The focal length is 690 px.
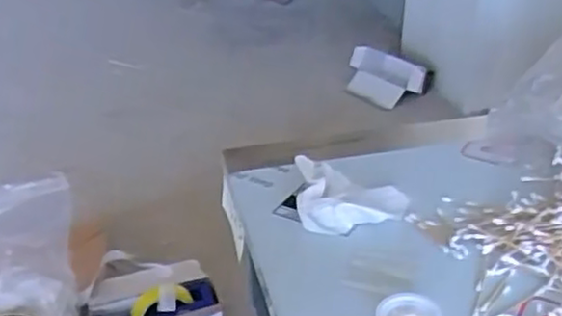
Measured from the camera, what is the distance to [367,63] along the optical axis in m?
2.106

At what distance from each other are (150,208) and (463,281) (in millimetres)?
1064

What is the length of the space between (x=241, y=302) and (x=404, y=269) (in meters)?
0.688

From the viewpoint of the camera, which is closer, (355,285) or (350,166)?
(355,285)

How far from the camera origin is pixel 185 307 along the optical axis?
113.7cm

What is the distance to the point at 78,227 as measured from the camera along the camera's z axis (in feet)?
4.843

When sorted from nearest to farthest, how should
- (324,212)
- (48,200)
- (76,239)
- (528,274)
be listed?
(528,274)
(324,212)
(48,200)
(76,239)

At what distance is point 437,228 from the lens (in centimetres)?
70.9

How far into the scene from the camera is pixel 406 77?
197.1cm

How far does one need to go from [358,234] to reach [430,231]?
76mm

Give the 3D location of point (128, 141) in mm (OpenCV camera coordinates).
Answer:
(-418, -45, 1958)

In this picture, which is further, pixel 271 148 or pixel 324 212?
pixel 271 148

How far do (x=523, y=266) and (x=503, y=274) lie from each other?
0.023m

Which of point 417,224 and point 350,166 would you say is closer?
point 417,224

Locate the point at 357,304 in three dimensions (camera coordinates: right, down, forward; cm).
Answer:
(7.1, 13.6, 62.8)

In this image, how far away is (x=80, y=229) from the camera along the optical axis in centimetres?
147.2

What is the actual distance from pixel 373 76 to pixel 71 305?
122.6 centimetres

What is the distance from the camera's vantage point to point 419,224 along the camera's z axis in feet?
2.358

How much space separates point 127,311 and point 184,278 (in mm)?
118

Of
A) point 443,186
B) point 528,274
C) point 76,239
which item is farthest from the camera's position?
point 76,239

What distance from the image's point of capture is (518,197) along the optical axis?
72.2 centimetres

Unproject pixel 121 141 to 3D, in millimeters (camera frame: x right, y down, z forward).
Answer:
(-443, -45, 1987)

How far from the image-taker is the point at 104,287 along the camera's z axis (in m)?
1.208
